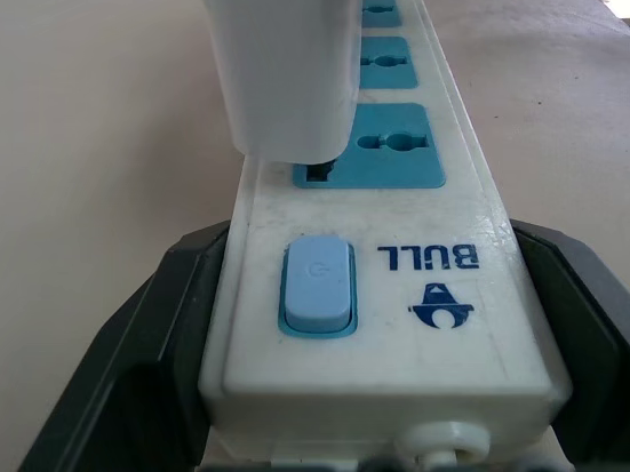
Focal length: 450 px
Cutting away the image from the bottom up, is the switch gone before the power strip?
no
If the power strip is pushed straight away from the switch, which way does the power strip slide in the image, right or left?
right
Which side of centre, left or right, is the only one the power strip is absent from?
left
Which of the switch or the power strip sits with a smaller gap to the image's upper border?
the switch
